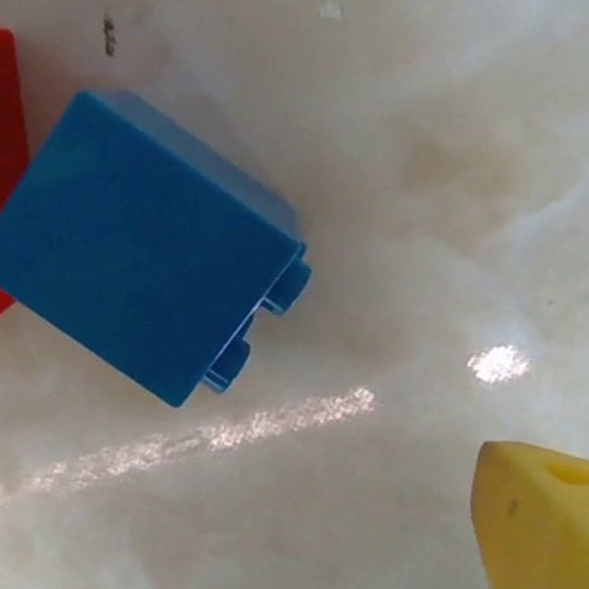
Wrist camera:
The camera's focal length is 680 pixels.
Is the left half of the image free of the blue brick @ x=137, y=240? -> no
To slide the blue brick @ x=137, y=240 to the nearest side edge of the photo, which way should it move, left or right? -> left
